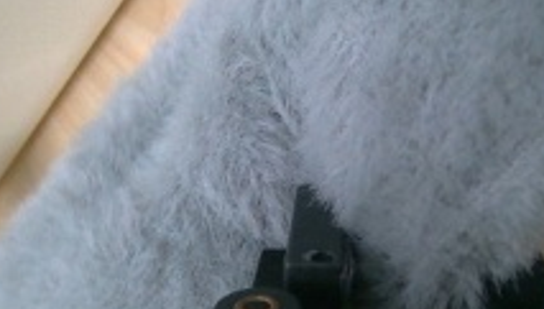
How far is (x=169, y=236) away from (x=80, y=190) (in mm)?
48

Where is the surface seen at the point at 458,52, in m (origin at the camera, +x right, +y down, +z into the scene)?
(0.030, -0.016, 0.086)

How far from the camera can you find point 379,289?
0.086m

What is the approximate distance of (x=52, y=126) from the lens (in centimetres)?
21.0

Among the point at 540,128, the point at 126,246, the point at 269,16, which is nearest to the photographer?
the point at 540,128

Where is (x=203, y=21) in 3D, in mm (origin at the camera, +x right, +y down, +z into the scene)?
(-19, -39, 167)

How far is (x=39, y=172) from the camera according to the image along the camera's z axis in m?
0.209

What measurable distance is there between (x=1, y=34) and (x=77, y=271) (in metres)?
0.073

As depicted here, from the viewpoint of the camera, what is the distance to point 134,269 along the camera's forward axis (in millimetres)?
154

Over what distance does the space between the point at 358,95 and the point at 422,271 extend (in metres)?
0.034

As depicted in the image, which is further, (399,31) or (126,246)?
(126,246)

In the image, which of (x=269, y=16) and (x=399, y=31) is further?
(x=269, y=16)

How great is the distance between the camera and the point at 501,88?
0.081 metres

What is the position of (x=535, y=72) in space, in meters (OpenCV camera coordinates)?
(0.039, -0.012, 0.079)

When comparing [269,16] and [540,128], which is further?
[269,16]

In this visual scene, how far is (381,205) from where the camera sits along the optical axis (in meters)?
0.089

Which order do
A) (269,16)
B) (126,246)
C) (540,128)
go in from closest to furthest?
1. (540,128)
2. (269,16)
3. (126,246)

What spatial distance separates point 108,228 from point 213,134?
0.051 m

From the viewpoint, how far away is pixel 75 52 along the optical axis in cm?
19.6

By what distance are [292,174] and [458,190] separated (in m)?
0.039

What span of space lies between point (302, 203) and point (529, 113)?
0.133ft

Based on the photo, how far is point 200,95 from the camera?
5.92 inches

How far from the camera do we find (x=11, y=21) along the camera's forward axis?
0.568 ft
